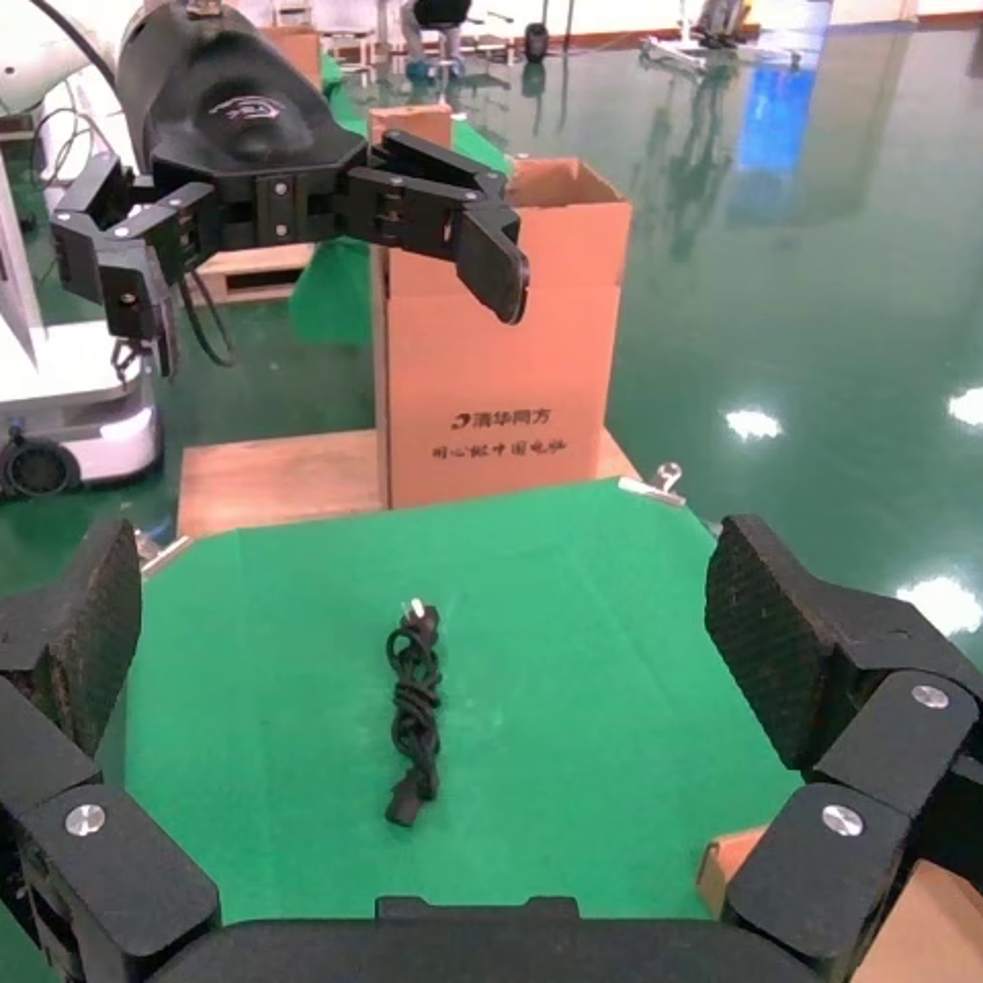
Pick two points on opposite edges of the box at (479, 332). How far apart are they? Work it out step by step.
Physical size: about 41.2 cm
Endpoints: (375, 336), (614, 328)
Size in pixels = sqrt((614 - 375)^2 + (336 - 328)^2) = 239 px
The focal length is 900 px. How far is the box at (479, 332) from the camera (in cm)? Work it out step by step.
Distance = focal length * physical size / size in pixels = 900 * 41.2 / 239 = 155.1 cm
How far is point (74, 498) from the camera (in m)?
2.38
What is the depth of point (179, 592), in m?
0.89
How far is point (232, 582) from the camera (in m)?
0.90
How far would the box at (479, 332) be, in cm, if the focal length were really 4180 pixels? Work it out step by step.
Distance = focal length * physical size / size in pixels = 4180 * 41.2 / 239 = 720.6 cm
